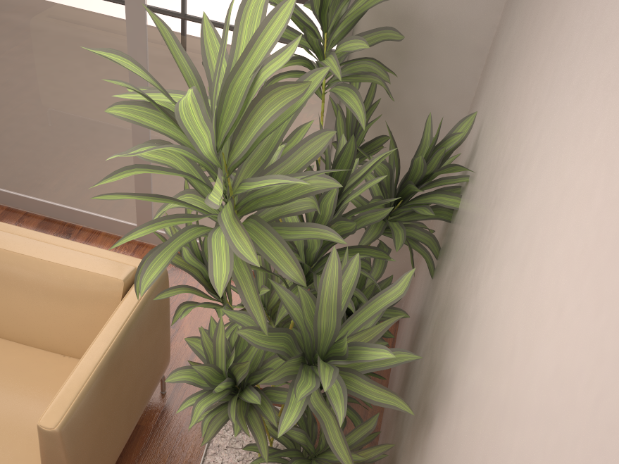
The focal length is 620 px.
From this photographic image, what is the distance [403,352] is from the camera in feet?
5.70

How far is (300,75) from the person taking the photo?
249 centimetres

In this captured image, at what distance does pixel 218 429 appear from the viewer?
76.6 inches

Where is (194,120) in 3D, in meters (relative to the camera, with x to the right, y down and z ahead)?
(-0.23, -0.22, 1.30)

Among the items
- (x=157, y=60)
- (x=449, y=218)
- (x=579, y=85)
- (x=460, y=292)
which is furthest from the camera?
(x=157, y=60)

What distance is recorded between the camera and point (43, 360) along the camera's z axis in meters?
2.55

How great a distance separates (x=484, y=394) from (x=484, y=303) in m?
0.29

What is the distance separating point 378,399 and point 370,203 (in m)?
0.86

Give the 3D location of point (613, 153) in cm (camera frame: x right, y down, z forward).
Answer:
(41, -11, 86)

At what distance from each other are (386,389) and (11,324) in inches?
67.7

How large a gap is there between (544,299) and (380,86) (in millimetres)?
2162

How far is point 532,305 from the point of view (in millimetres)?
1032

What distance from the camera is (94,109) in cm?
341

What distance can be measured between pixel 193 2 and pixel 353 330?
6.44 feet

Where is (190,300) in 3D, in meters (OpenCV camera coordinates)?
(-0.68, 0.39, 3.53)

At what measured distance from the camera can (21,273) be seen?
242 cm

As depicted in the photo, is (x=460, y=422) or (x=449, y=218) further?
(x=449, y=218)

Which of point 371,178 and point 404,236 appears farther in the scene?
point 371,178

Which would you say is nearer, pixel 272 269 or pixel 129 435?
pixel 129 435

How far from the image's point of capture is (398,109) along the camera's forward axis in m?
3.03

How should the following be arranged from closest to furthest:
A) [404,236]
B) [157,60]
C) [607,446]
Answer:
1. [607,446]
2. [404,236]
3. [157,60]

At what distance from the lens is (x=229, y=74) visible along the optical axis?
1381 millimetres

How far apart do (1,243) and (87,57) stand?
1.22 m
